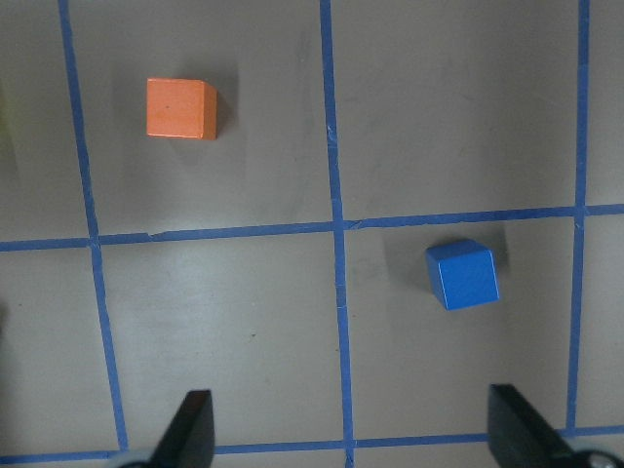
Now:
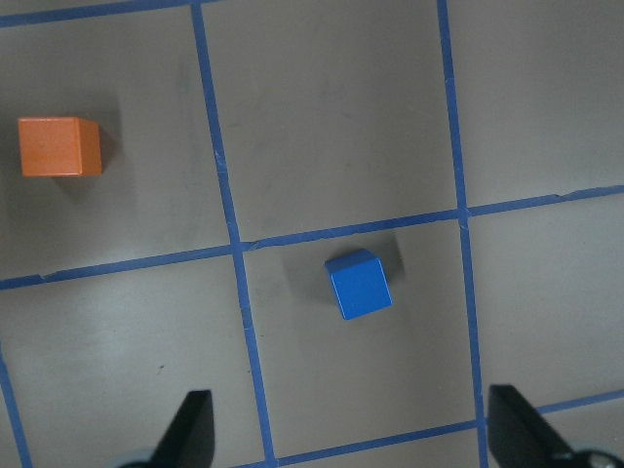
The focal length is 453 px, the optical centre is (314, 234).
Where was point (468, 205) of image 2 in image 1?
[587, 203]
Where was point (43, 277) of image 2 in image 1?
[151, 236]
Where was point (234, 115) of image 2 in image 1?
[351, 89]
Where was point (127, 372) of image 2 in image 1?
[219, 337]
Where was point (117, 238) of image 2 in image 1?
[223, 204]
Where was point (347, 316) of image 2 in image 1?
[449, 306]
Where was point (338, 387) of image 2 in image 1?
[425, 377]
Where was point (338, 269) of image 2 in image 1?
[445, 257]
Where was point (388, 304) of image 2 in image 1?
[494, 299]
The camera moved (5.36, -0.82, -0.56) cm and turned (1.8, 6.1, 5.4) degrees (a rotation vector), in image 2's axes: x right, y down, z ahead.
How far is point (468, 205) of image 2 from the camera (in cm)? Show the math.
In image 1: (587, 203)
Lens distortion: small
Corrected for the turn = (587, 203) rotated by (-1.8, -6.1, -5.4) degrees = (521, 197)
Disparity in x = 521 - 468 = 53 px
Pixels from centre = 521 - 314 = 207 px
Depth = (focal length * move right - pixels from centre * move ahead) / disparity = (453 * 5.36 - 207 * (-0.56)) / 53 = (2428.08 - (-115.92)) / 53 = 2544 / 53 = 48.0 cm
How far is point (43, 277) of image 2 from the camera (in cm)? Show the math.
In image 1: (151, 236)
Lens distortion: small
Corrected for the turn = (151, 236) rotated by (-1.8, -6.1, -5.4) degrees = (96, 269)
Disparity in x = 96 - 43 = 53 px
Pixels from centre = 96 - 314 = -218 px
Depth = (focal length * move right - pixels from centre * move ahead) / disparity = (453 * 5.36 - (-218) * (-0.56)) / 53 = (2428.08 - 122.08) / 53 = 2306 / 53 = 43.5 cm
